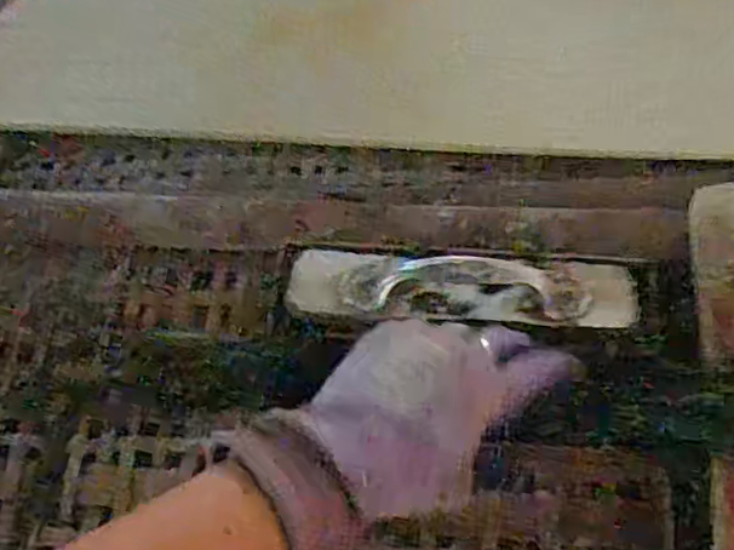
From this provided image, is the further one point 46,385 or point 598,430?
point 46,385

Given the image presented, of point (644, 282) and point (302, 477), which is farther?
point (644, 282)

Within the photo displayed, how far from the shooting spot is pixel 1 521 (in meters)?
0.464

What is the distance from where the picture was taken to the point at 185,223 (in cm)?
54.5

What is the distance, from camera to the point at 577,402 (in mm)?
444

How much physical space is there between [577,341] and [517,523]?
11.0 cm

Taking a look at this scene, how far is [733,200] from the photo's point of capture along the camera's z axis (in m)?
0.475

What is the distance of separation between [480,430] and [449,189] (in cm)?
24.9

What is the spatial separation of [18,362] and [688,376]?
41.4cm

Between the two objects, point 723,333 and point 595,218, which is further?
point 595,218

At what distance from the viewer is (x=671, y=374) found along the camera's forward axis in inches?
17.12

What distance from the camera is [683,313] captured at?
451mm

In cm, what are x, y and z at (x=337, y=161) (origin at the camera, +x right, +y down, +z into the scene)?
(-2.4, -9.0, 61.1)

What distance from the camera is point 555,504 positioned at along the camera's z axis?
436mm

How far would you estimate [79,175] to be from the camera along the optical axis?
617mm

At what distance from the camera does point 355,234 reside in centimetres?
50.0

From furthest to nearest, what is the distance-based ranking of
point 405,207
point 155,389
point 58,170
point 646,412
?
point 58,170 > point 405,207 > point 155,389 > point 646,412

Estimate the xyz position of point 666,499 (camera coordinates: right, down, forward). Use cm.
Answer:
(16.4, 12.3, 42.0)

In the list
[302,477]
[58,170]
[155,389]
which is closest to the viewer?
[302,477]

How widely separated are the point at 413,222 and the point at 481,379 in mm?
181

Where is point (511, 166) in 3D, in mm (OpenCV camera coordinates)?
(114, -85, 602)

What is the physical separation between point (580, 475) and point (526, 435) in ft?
0.122

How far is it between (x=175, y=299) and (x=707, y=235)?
342 millimetres
